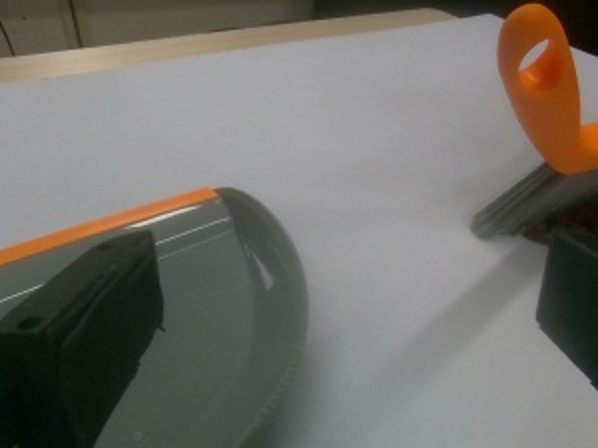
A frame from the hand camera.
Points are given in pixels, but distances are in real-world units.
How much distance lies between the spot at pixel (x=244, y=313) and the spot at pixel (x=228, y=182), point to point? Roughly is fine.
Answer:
about 10 cm
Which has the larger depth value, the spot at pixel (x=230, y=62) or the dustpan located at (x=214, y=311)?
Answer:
the spot at pixel (x=230, y=62)
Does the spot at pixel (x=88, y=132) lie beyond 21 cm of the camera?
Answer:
yep
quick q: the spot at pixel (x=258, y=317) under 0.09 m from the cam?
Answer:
nope
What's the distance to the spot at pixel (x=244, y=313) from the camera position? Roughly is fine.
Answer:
about 20 cm
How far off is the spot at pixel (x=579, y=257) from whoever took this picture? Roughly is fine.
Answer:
about 8 cm
